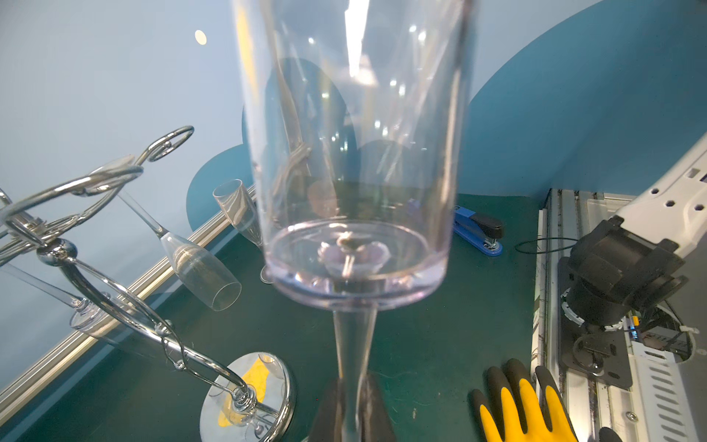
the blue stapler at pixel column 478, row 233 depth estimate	49.2 cm
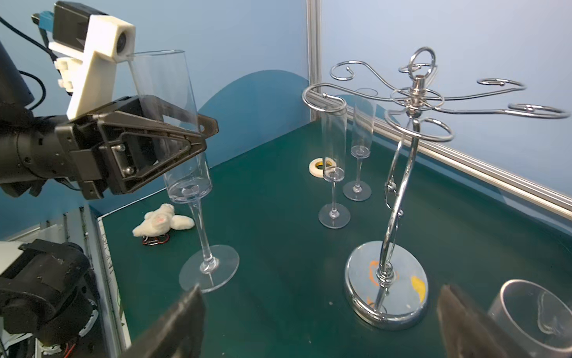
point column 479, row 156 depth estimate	58.2 cm
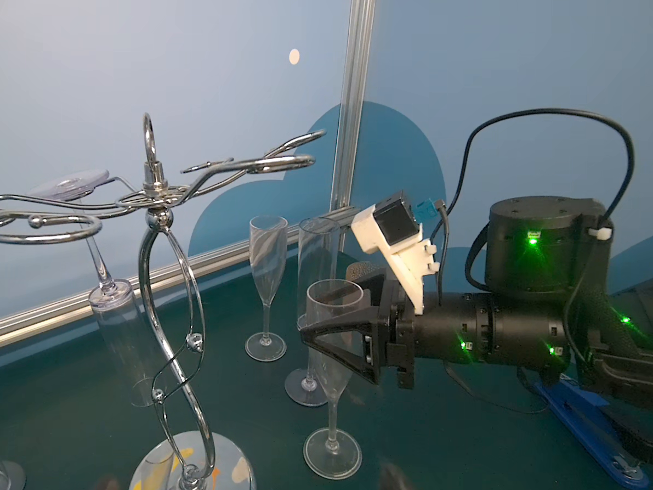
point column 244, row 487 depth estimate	37.0 cm
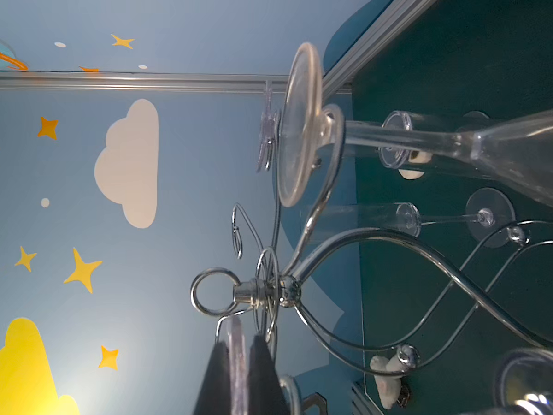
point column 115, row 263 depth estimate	75.0 cm
